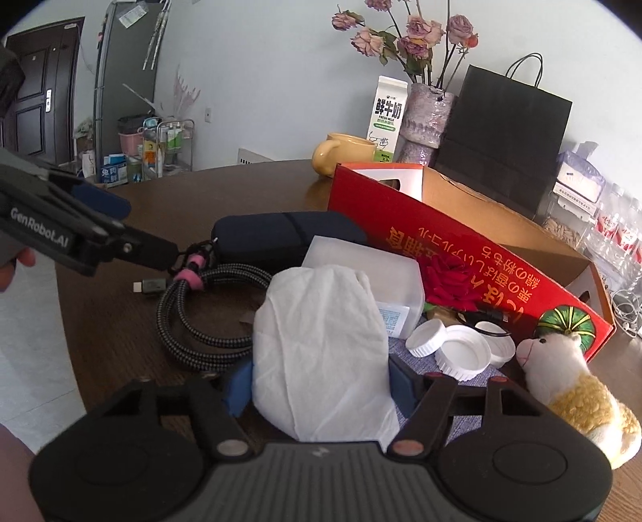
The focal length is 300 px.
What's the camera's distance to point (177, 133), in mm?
~1367 millimeters
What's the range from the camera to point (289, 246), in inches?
~9.4 inches
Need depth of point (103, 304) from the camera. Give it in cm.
~17.9 centimeters
